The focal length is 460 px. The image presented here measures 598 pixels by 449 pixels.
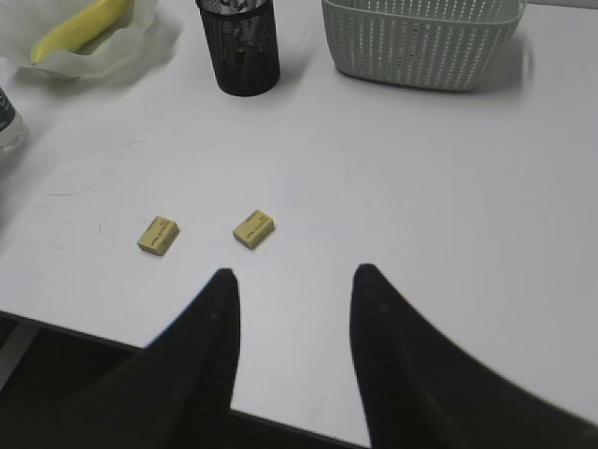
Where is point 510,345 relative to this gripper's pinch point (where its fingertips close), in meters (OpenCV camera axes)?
(0.151, 0.073, 0.209)

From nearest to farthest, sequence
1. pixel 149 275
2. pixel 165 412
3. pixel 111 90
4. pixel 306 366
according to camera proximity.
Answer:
pixel 165 412, pixel 306 366, pixel 149 275, pixel 111 90

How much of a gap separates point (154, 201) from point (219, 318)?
35.8cm

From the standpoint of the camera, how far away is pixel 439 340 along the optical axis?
8.4cm

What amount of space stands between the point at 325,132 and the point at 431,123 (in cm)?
10.9

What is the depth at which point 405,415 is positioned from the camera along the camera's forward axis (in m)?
0.07

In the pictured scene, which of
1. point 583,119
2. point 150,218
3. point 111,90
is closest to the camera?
point 150,218

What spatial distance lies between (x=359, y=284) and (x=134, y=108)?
1.536 ft

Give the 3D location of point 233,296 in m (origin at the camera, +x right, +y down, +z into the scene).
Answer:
(-0.015, 0.020, 0.105)

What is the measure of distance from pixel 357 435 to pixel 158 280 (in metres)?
0.19

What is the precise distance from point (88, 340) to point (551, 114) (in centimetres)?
48.3

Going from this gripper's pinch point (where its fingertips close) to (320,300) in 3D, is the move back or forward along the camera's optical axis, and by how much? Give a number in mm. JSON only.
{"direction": "forward", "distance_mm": 237}

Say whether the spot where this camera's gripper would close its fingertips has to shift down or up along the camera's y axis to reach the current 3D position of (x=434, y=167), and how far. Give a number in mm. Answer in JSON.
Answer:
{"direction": "up", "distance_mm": 63}

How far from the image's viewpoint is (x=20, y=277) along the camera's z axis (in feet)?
1.27

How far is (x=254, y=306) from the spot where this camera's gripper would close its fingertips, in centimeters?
24.5

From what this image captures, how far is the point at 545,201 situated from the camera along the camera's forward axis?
0.41 m

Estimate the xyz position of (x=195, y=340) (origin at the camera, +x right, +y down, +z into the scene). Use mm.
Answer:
(-19, 24, 83)

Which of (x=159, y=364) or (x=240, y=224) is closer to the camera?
(x=159, y=364)

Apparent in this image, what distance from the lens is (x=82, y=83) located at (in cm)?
54.3

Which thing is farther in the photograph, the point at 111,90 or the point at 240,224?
the point at 111,90

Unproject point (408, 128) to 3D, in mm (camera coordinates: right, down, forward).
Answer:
(110, -80, 470)

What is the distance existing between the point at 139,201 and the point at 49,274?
9.6cm

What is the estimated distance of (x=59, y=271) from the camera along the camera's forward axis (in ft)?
1.27

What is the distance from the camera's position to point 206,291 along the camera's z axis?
10.2 centimetres

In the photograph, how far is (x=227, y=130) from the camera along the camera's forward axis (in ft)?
1.58

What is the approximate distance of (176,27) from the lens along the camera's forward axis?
0.61m

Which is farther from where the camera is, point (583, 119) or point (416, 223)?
point (583, 119)
